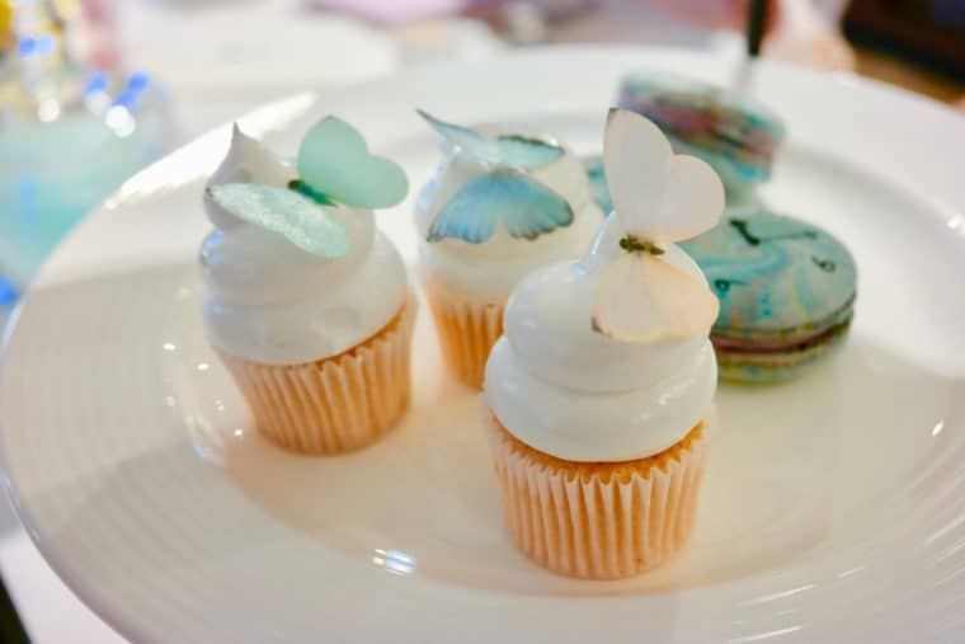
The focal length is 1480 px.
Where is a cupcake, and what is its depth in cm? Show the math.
Position in the image: (612, 376)
Edges: (574, 574), (654, 128)
Size in pixels = sqrt((654 - 574)^2 + (574 - 128)^2) = 453 px
Physical size: about 8.3 cm
Depth = focal length * physical size / size in pixels = 1480 * 8.3 / 453 = 27.1 cm
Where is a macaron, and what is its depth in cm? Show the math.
Position in the image: (775, 294)
Edges: (756, 210), (792, 377)
Size in pixels = sqrt((792 - 756)^2 + (377 - 210)^2) = 171 px
Physical size: about 3.8 cm
Depth = focal length * physical size / size in pixels = 1480 * 3.8 / 171 = 32.9 cm
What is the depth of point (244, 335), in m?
0.308
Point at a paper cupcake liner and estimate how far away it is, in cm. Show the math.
Position in the image: (598, 504)
Edges: (502, 499), (695, 509)
Size in pixels = sqrt((695 - 502)^2 + (509 - 499)^2) = 193 px
Physical size: about 3.7 cm
Depth = focal length * physical size / size in pixels = 1480 * 3.7 / 193 = 28.4 cm
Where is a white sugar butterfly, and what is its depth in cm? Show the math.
Position in the image: (652, 225)
Edges: (649, 121), (654, 339)
Size in pixels = sqrt((654 - 649)^2 + (339 - 121)^2) = 218 px
Physical size: about 3.9 cm
Depth = focal length * physical size / size in pixels = 1480 * 3.9 / 218 = 26.5 cm
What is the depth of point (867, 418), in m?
0.326
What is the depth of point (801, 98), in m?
0.420
